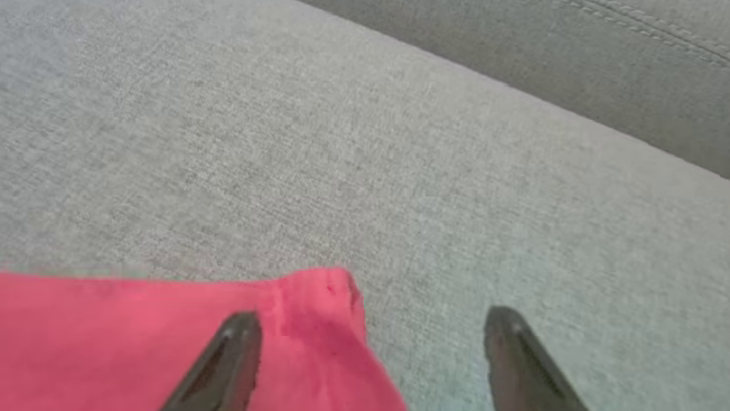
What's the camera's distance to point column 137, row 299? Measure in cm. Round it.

Approximately 12 centimetres.

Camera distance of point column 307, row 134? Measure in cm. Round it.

Roughly 17 centimetres from the viewpoint.

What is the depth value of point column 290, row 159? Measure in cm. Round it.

The depth is 16 centimetres.

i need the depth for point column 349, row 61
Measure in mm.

It's 202 millimetres away.

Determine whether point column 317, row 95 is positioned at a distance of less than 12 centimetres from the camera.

no

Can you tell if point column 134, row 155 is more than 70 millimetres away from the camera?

yes

